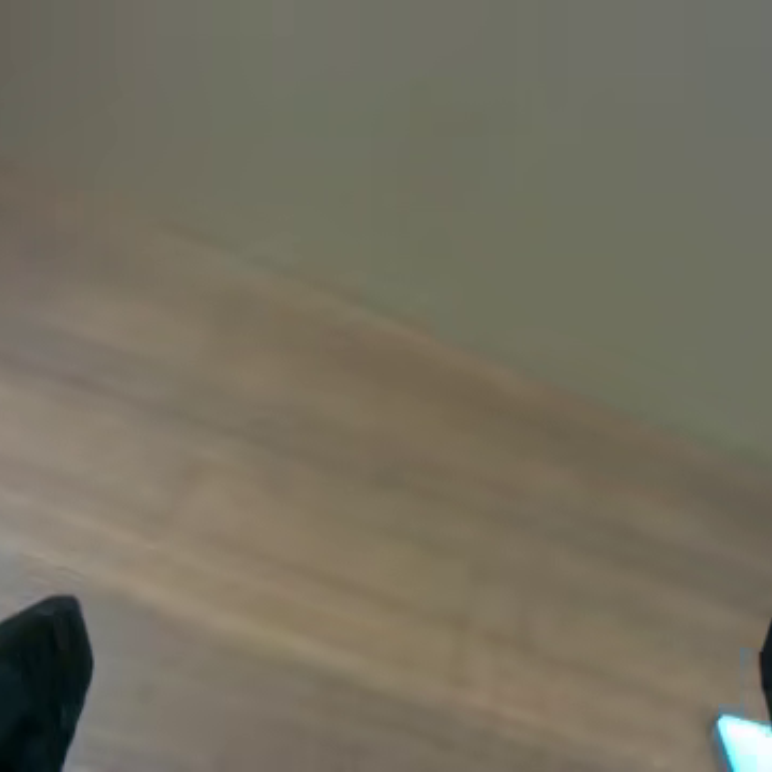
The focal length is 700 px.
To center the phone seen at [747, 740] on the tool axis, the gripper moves 6.5 in to the right and 10.0 in down.
